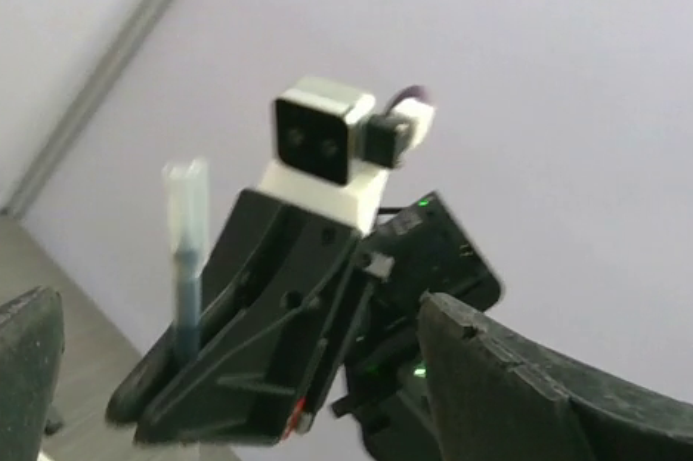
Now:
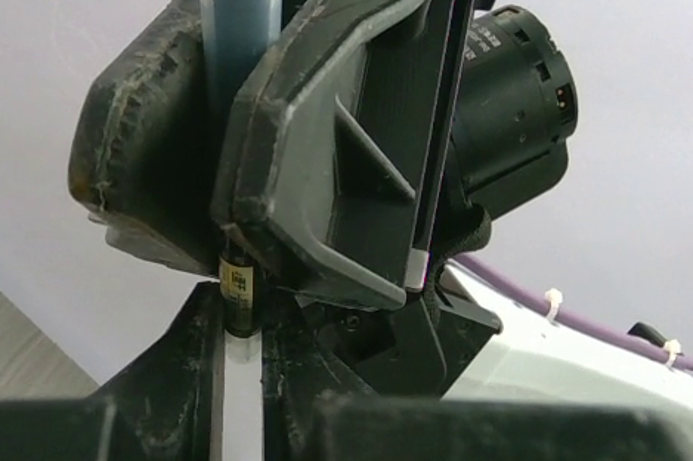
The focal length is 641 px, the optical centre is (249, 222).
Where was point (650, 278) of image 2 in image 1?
out of view
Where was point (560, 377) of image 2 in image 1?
hidden
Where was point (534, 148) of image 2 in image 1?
moved
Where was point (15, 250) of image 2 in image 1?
hidden
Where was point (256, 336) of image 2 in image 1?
on the gripper
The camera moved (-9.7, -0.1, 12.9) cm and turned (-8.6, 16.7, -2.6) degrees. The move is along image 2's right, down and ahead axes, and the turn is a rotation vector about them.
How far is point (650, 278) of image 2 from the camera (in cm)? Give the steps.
In image 1: out of view, so can't triangulate
Depth: about 69.1 cm
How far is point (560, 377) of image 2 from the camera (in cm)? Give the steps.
In image 1: hidden, so can't triangulate
Depth: about 29.3 cm
